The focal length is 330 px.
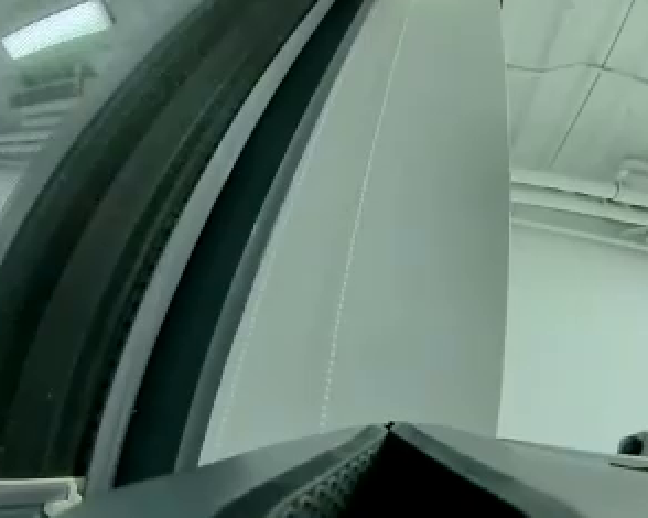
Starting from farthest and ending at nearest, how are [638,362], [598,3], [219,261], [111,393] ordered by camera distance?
[638,362], [598,3], [219,261], [111,393]

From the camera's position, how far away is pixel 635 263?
172.3 cm

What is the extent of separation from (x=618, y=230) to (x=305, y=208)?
97.71 inches

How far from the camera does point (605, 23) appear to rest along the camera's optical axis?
102.4 cm

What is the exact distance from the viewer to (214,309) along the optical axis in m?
0.269

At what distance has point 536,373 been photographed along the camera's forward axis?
1.651m

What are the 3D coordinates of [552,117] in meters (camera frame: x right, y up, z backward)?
(1.323, 0.865, -1.600)

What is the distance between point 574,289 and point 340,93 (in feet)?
6.993

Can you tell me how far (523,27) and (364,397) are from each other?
183.4 cm

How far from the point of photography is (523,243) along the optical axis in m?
1.967

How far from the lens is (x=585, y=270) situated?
70.86 inches

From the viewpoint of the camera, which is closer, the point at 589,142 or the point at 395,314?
the point at 395,314

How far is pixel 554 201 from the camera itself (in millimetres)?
1668

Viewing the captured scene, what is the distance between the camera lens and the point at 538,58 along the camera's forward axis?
1.340 meters

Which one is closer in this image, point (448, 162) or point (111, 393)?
point (111, 393)

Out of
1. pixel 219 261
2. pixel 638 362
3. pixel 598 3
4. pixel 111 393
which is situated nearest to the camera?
pixel 111 393

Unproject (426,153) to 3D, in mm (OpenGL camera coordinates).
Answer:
(110, 118, -346)

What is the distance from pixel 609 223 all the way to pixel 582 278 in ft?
1.521

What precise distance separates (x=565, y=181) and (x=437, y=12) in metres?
1.590

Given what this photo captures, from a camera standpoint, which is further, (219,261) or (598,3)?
(598,3)

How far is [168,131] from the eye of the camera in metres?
0.268

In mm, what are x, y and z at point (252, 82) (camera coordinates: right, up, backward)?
(-82, 190, -342)

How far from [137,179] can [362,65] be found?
355 mm
